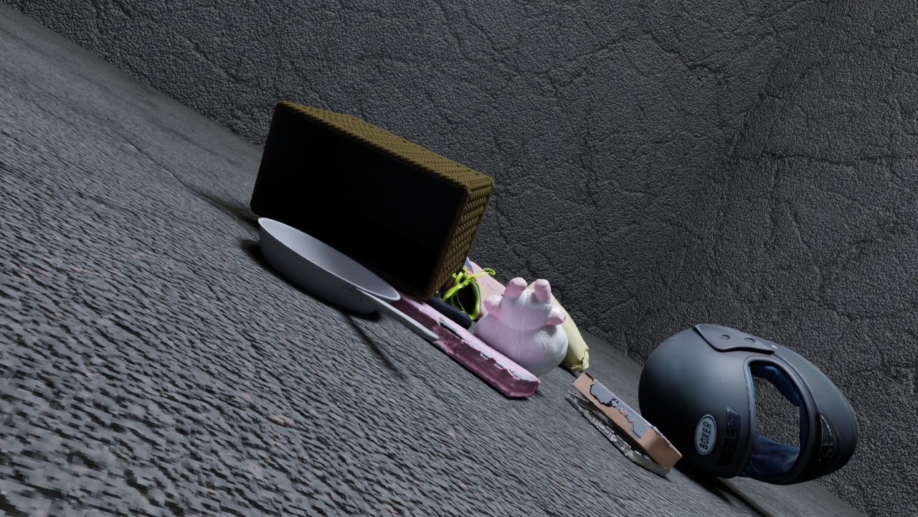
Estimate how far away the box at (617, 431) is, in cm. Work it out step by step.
Endpoints: (572, 384), (673, 466)
Real size ≈ 19.4 cm
Apparent size = √((673 - 572)² + (466 - 384)²) = 130 px
Focal length ≈ 660 px
Depth = focal length × real size / apparent size = 660 × 19.4 / 130 = 98.5 cm
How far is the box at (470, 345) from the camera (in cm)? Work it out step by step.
Endpoints: (396, 302), (533, 394)
Real size ≈ 22.6 cm
Apparent size = √((533 - 396)² + (394 - 302)²) = 165 px
Depth = focal length × real size / apparent size = 660 × 22.6 / 165 = 90.4 cm
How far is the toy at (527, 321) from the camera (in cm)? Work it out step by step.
Endpoints: (486, 298), (567, 351)
Real size ≈ 13.8 cm
Apparent size = √((567 - 486)² + (351 - 298)²) = 97 px
Depth = focal length × real size / apparent size = 660 × 13.8 / 97 = 93.9 cm
